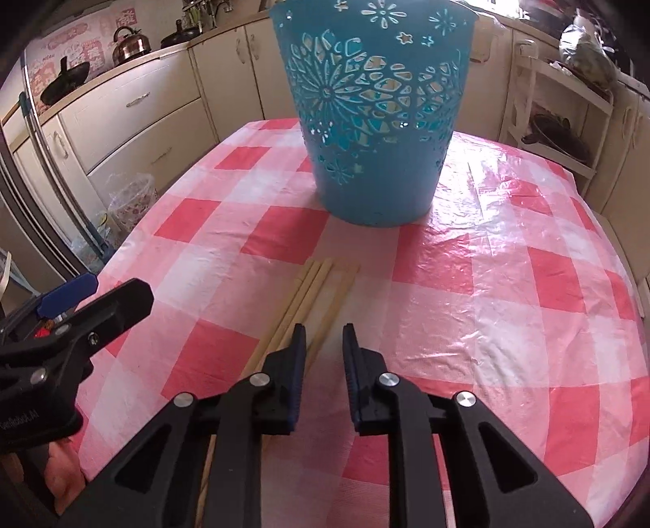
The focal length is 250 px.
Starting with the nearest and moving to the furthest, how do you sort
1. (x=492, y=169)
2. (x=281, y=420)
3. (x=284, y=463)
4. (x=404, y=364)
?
(x=281, y=420)
(x=284, y=463)
(x=404, y=364)
(x=492, y=169)

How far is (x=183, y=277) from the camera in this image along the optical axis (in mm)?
166

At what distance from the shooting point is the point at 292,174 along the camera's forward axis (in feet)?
0.774

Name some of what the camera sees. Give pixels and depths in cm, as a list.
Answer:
- perforated turquoise basket (375, 122): 11.1 cm
- pale wooden chopsticks (312, 301): 14.5 cm

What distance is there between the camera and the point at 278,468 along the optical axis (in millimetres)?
88

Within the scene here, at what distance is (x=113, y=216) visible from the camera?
0.642 metres

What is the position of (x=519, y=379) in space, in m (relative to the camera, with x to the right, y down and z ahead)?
(0.107, 0.059, 0.097)

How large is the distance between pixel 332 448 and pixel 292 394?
4.9 centimetres

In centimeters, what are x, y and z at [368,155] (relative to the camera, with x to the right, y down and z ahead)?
(2.5, -6.7, 13.1)

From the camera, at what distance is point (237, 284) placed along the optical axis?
0.158 meters

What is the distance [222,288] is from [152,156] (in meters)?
1.196

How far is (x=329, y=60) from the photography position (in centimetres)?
8.8

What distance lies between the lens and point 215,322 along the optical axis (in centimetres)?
14.1

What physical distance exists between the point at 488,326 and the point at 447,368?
1.52 inches

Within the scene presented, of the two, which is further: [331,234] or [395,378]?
[331,234]

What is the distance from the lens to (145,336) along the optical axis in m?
0.136

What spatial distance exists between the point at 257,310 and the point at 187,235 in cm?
11.1

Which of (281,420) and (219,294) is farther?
(219,294)
